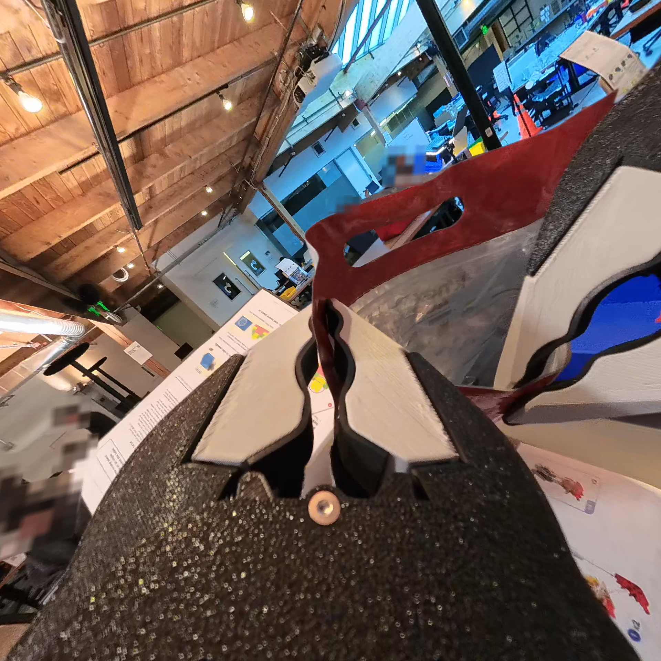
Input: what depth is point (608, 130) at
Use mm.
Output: That's 89 millimeters.
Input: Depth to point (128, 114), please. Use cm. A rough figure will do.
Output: Close to 277 centimeters.
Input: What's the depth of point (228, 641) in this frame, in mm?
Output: 38 millimeters or so.
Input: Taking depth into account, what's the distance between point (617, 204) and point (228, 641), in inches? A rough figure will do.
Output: Straight line: 6 inches.
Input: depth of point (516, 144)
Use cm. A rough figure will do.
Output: Approximately 14 centimeters.
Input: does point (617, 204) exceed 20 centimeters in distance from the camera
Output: no
